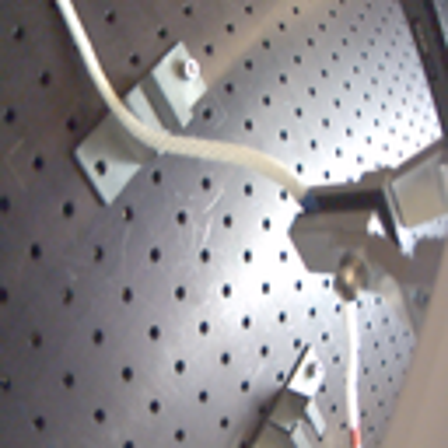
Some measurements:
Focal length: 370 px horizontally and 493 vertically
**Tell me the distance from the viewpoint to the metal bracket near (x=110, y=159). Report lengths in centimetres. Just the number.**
19.1

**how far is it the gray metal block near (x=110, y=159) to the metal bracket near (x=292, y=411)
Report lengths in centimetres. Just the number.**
18.7

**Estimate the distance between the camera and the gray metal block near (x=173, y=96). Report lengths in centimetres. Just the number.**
18.7

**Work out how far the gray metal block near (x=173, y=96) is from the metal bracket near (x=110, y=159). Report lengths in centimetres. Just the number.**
4.3

